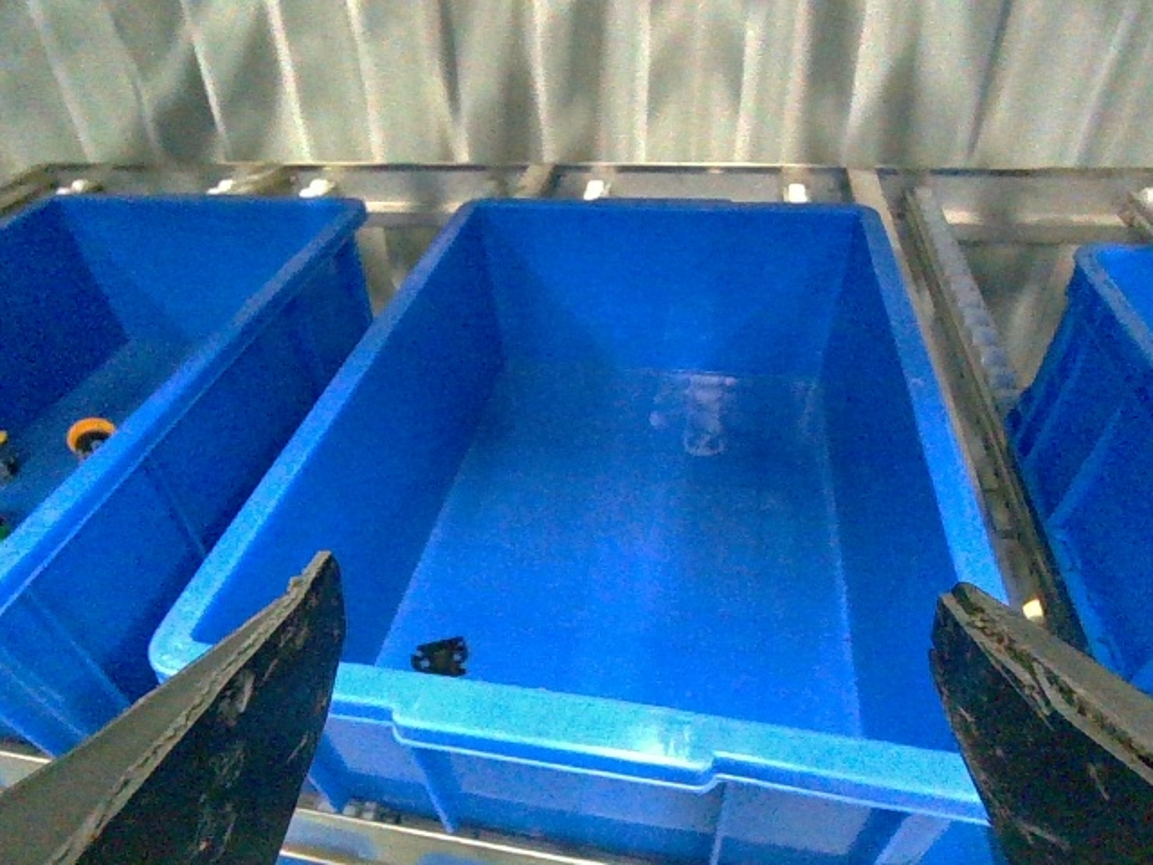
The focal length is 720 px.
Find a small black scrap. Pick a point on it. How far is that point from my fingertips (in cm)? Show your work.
Where the fingertips would meet: pixel (633, 602), depth ≈ 10.0 cm
Small black scrap: pixel (442, 658), depth ≈ 48.3 cm
Ahead = object depth - fingertip depth = 48.3 - 10.0 = 38.3 cm
Right of the fingertips ≈ -9.9 cm
Down from the fingertips ≈ 12.4 cm
Distance = sqrt(ahead^2 + right^2 + down^2) = sqrt(38.3^2 + (-9.9)^2 + 12.4^2) = 41.5 cm
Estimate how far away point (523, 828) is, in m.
0.38
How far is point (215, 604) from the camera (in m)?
0.33
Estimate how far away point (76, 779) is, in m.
0.06
